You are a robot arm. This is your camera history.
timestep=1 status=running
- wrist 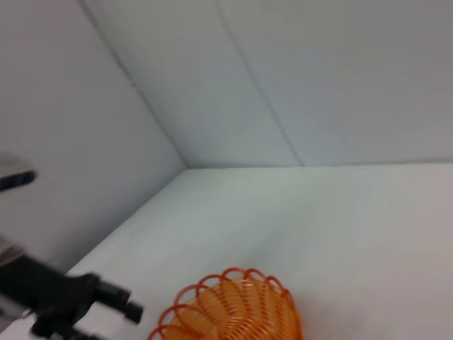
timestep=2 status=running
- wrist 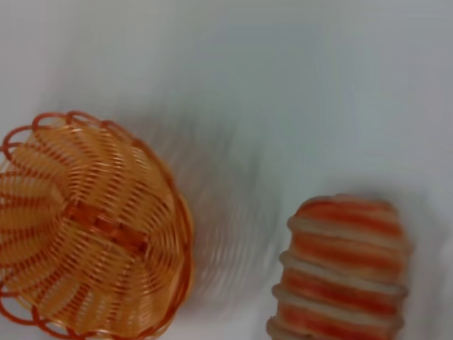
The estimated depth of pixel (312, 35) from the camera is 285mm.
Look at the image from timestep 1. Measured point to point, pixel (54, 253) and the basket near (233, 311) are 582mm apart.
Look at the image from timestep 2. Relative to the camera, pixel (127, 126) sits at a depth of 347mm.
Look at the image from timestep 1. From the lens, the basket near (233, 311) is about 431mm away.
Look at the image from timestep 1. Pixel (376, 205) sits 488mm from the camera.
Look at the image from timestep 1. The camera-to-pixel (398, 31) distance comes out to 417mm.
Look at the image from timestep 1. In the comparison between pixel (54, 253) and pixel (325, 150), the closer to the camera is pixel (325, 150).
